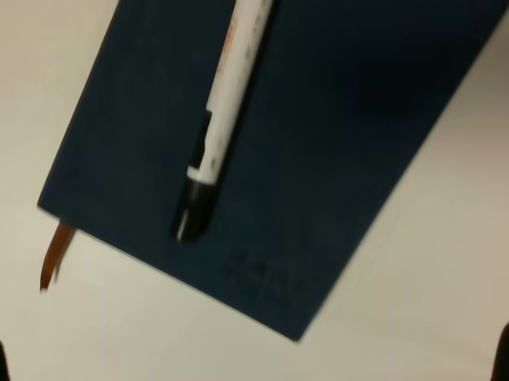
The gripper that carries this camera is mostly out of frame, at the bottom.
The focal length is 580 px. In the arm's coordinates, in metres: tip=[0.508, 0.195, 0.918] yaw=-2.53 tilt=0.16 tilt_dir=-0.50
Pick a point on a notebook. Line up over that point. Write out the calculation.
Notebook: pixel (317, 161)
Where the gripper would land: (255, 204)
Error right in the image ≈ 0.030 m
Error up in the image ≈ 0.022 m
Image right, in the arm's axes = (cos(yaw), sin(yaw)) = (cos(-2.53), sin(-2.53)) = (-0.819, -0.574)
Image up, in the arm's axes = (-sin(yaw), cos(yaw)) = (0.574, -0.819)
Move = error right × image right + error up × image up = 0.030 × (-0.819, -0.574) + 0.022 × (0.574, -0.819) = (-0.012, -0.035) m
Target = tip + move = (0.508, 0.195) + (-0.012, -0.035) = (0.496, 0.160) m
Distance to move = √((-0.012)² + (-0.035)²) = 0.037 m
Lined up already (within 0.02 m)? 0.037 ≥ 0.02, so no
